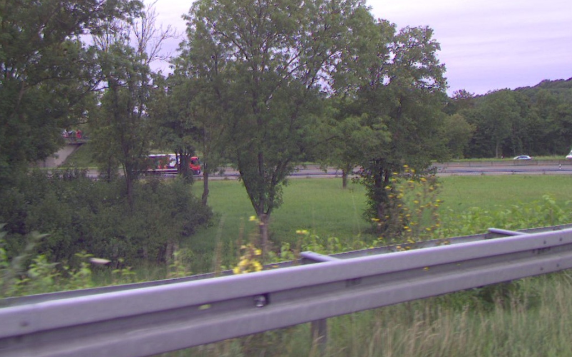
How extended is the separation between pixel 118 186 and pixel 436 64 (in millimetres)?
21520

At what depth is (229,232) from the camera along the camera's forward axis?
36204 millimetres

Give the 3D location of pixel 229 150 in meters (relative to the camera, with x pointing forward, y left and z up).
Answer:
(29.28, 3.03, 1.43)

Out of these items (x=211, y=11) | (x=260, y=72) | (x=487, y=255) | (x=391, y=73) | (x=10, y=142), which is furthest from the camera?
(x=391, y=73)

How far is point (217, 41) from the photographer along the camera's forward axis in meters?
31.6

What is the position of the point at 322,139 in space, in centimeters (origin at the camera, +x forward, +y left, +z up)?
(2870, -183, 193)

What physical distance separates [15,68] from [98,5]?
14.4 ft

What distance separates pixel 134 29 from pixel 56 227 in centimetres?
1250

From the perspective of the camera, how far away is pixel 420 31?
122 feet

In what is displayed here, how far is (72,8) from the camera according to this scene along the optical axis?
822 inches

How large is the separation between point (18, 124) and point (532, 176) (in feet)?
217

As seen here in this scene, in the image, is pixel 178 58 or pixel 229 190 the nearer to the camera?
pixel 178 58

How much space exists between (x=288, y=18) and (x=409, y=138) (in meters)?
15.6

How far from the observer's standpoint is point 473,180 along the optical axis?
6995cm

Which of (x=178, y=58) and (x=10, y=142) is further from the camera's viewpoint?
(x=178, y=58)

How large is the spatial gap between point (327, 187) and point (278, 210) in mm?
18164

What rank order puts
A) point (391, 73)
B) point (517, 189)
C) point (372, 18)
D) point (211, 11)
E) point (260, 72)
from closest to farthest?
point (211, 11), point (260, 72), point (372, 18), point (391, 73), point (517, 189)

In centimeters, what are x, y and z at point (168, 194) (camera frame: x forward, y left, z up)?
(3521, 766, -106)

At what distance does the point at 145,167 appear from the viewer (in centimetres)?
3496

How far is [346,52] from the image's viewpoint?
32895 millimetres

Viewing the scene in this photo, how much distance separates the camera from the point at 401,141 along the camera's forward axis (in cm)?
3754

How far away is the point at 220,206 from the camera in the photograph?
49.5 m

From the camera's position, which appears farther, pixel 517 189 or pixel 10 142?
pixel 517 189
